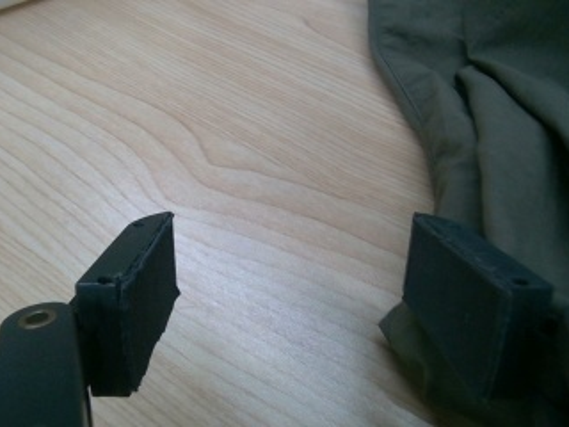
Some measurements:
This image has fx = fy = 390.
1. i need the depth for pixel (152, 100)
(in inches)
8
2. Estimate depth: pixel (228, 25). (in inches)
9
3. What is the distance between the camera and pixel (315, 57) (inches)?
8
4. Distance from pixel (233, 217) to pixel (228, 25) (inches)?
5
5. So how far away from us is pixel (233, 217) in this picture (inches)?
6
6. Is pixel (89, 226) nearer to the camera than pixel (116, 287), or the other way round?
pixel (116, 287)
